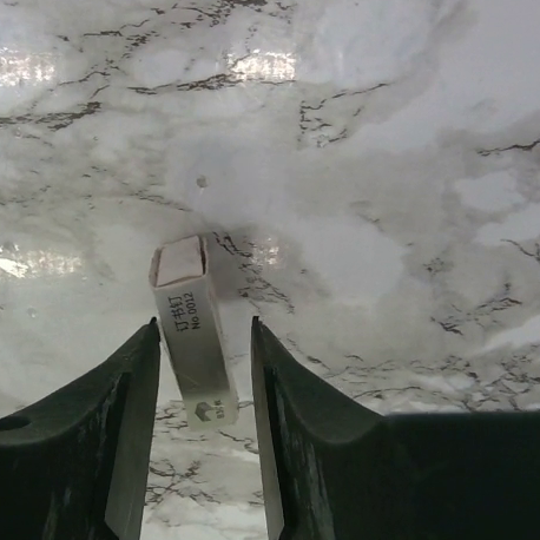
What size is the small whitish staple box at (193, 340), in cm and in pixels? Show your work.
True size ≈ 6.0 cm
Edges: (173, 242), (211, 427)
Apparent size = √((211 − 173)² + (427 − 242)²) = 189 px
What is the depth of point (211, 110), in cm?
13.8
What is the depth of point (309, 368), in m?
0.183
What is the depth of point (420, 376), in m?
0.191
